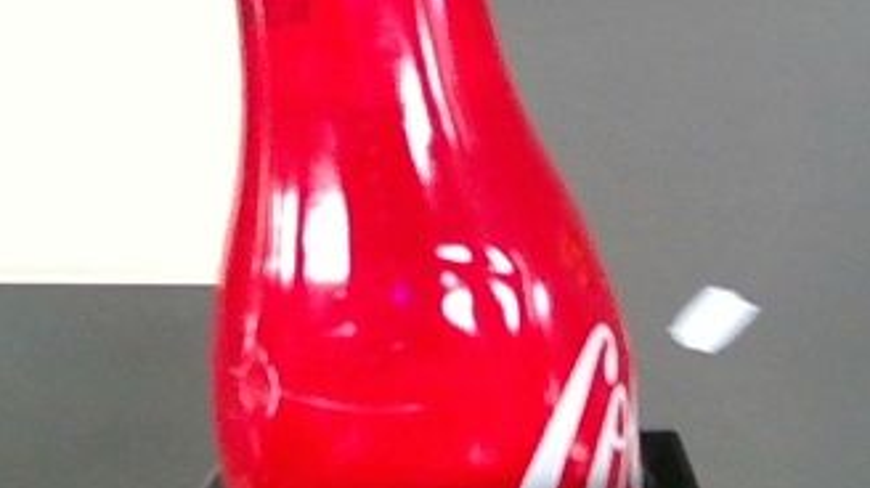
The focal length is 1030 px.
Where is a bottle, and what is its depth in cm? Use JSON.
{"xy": [428, 396], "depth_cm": 10.7}
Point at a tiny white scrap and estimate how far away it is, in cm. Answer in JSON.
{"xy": [717, 316], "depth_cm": 44.3}
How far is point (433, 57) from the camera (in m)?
0.108
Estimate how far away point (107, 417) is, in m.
0.456
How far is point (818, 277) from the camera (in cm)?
44.0
